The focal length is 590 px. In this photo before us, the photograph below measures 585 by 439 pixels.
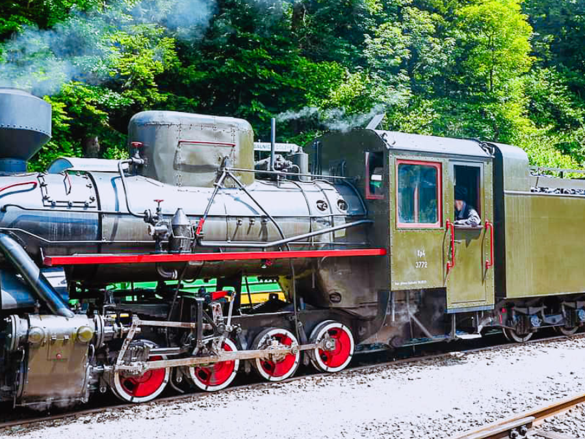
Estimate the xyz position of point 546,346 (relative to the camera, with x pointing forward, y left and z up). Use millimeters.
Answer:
(9274, -3964, -1990)

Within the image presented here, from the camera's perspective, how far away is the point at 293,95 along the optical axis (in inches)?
765

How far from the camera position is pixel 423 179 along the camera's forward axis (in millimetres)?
8067

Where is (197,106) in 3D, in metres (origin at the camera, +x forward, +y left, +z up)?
(19.82, 3.16, 3.76)

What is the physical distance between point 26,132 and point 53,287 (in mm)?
1712

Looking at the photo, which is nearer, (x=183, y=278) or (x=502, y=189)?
(x=183, y=278)

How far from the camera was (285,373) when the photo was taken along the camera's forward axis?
24.4ft

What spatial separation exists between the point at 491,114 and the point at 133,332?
63.1 ft

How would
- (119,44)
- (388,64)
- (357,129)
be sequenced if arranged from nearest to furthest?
(357,129) → (119,44) → (388,64)

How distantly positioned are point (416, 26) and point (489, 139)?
16.6ft

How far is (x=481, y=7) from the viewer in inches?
945

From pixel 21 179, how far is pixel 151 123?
1.57m

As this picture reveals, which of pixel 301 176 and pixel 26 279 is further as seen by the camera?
pixel 301 176

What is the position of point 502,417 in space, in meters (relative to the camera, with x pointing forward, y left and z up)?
(5.72, -2.02, -1.91)

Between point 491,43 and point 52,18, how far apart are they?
55.3 ft

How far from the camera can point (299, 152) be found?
8446 mm

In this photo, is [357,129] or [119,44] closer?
[357,129]

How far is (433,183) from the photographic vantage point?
8.12 metres

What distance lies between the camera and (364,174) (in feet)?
26.6

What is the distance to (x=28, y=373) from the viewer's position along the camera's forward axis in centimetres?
555

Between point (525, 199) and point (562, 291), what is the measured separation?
1690mm

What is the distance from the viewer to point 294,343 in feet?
24.2

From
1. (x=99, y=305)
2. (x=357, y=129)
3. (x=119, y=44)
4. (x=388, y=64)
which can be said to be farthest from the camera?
(x=388, y=64)
